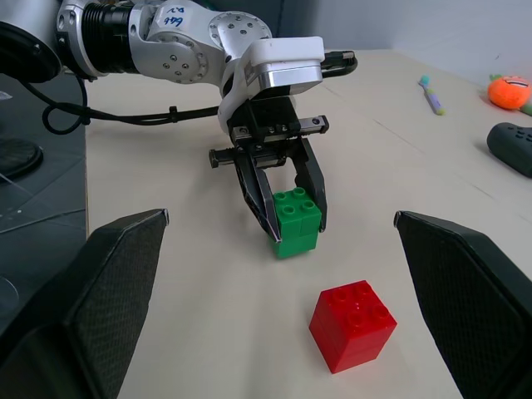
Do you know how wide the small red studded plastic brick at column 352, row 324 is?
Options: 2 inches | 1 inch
2 inches
